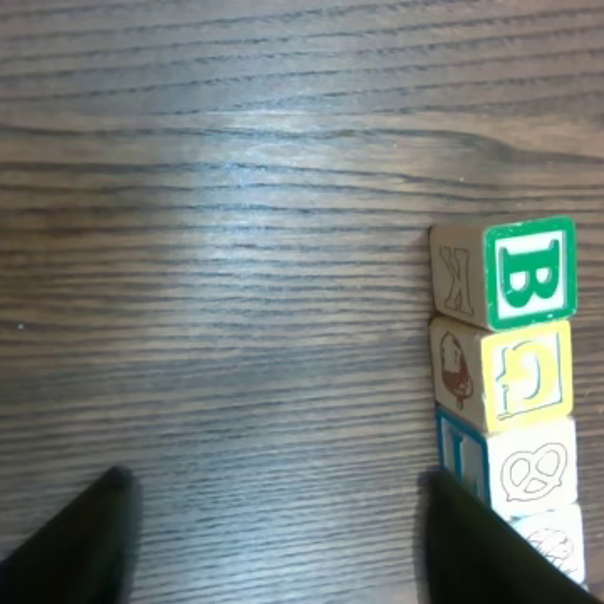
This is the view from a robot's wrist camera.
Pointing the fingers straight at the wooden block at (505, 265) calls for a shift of 6.6 centimeters right and 1.5 centimeters up.
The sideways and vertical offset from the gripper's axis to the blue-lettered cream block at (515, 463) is 7.4 centimeters right and 4.2 centimeters down.
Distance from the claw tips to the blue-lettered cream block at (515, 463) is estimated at 10.1 centimeters.
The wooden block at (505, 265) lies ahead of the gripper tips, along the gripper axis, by 6.9 centimeters.
